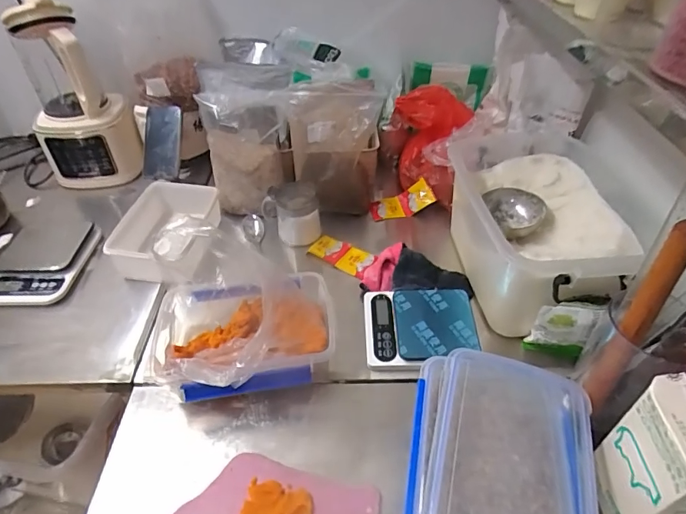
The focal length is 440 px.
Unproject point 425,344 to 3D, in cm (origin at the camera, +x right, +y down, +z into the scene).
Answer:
(12.6, 13.3, 66.7)

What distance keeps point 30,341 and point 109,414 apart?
0.303m

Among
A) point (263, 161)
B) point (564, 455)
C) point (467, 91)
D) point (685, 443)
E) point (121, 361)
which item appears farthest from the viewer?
point (467, 91)

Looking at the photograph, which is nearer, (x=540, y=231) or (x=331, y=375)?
(x=331, y=375)

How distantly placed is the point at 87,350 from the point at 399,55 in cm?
90.8

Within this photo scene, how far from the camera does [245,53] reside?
1.041 metres

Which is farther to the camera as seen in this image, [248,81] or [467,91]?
[467,91]

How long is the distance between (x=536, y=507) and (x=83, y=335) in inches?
27.57

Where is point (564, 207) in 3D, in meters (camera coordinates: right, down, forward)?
(0.384, -0.086, 0.759)

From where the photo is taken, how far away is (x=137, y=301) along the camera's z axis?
0.766 metres

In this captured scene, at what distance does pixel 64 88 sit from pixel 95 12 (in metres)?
0.168

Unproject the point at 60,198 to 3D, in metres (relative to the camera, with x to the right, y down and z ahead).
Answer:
(-0.665, -0.138, 1.033)

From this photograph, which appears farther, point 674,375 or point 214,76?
point 214,76

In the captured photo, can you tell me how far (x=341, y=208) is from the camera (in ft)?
3.096

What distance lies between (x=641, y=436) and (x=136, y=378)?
66.1cm

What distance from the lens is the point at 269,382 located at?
0.610 meters

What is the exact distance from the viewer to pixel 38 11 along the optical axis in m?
0.826

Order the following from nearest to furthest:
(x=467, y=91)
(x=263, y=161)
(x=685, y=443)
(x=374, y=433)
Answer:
1. (x=685, y=443)
2. (x=374, y=433)
3. (x=263, y=161)
4. (x=467, y=91)

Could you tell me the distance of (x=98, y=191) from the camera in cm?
103.6

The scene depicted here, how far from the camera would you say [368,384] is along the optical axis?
2.175 ft

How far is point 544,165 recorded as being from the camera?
2.648 feet

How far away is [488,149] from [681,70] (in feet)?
1.538

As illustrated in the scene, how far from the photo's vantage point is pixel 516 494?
0.495m
